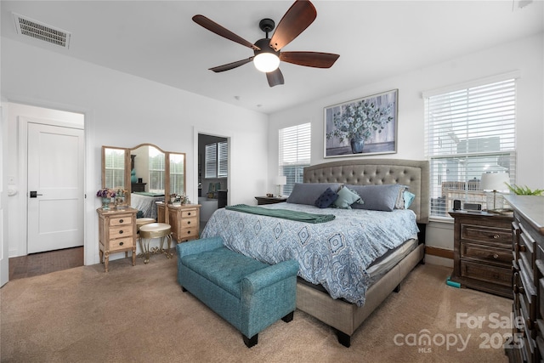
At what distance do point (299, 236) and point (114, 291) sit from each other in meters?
2.13

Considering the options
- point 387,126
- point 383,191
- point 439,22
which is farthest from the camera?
point 387,126

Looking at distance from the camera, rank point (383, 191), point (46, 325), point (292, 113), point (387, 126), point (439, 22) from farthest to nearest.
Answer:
point (292, 113)
point (387, 126)
point (383, 191)
point (439, 22)
point (46, 325)

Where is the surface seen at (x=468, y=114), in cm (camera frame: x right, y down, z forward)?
(263, -90, 313)

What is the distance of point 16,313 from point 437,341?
11.7ft

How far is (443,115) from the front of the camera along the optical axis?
332 cm

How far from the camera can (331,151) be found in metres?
4.50

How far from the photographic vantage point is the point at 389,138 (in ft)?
12.4

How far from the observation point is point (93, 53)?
306cm

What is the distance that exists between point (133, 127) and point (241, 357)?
3.57 metres

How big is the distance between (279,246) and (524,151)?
3.09 m

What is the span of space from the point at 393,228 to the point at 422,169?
4.69 feet

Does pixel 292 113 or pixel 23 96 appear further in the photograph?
pixel 292 113

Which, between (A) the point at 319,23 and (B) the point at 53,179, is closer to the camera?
(A) the point at 319,23

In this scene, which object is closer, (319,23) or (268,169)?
(319,23)

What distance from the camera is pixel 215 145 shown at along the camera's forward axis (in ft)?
24.1

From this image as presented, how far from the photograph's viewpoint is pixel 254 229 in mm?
2422

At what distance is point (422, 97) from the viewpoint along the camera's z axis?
11.3 feet

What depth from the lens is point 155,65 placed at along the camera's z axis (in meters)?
3.37

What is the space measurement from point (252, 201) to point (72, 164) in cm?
344

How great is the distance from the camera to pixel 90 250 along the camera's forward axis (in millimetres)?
3309

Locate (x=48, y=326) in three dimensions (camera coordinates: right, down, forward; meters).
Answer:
(-1.84, 1.19, 1.92)

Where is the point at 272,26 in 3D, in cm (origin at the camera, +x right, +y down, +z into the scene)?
(0, -162, 245)
